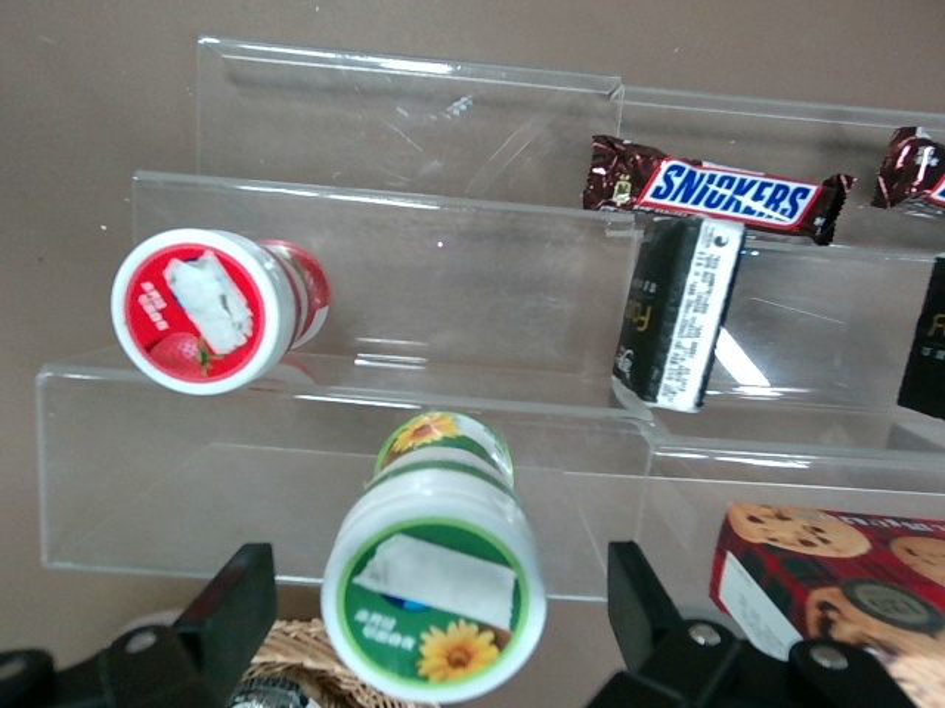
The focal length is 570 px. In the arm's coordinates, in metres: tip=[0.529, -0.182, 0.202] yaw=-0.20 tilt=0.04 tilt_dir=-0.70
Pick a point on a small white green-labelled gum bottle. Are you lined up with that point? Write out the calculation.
Small white green-labelled gum bottle: at (431, 589)
Where the gripper would land: (443, 550)
Gap right in the image ≈ -0.001 m
Gap up in the image ≈ 0.002 m
Image right, in the arm's axes = (cos(yaw), sin(yaw)) = (cos(-0.20), sin(-0.20)) = (0.980, -0.199)
Image up, in the arm's axes = (-sin(yaw), cos(yaw)) = (0.199, 0.980)
Move = gap right × image right + gap up × image up = -0.001 × (0.980, -0.199) + 0.002 × (0.199, 0.980) = (-0.001, 0.002) m
Target = tip + move = (0.529, -0.182) + (-0.001, 0.002) = (0.528, -0.180) m
Distance to move = √((-0.001)² + 0.002²) = 0.002 m
Lined up (within 0.02 m)? 0.002 < 0.02, so yes
